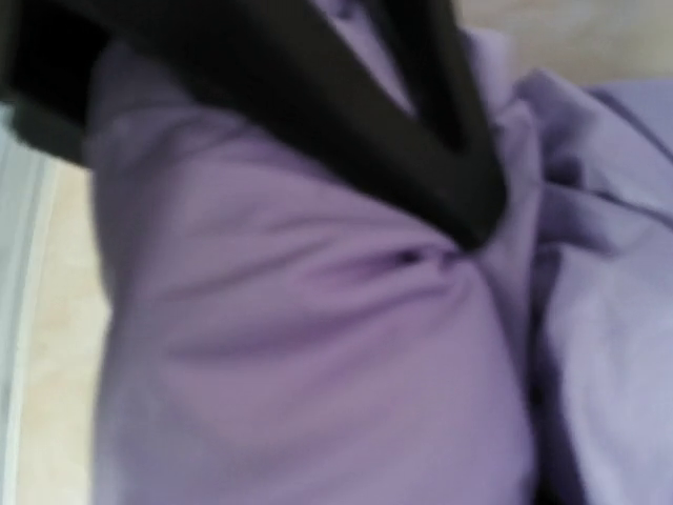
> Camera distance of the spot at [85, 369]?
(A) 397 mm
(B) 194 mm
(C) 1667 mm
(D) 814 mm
(B)
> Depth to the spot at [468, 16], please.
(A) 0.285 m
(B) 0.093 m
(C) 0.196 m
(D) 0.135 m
(D)
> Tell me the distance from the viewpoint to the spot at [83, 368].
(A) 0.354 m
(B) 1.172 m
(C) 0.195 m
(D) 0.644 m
(C)
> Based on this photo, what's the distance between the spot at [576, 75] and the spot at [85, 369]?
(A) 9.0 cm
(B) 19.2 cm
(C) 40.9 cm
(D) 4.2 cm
(B)
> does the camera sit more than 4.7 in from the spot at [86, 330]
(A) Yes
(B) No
(A)
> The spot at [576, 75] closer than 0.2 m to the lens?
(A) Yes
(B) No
(A)
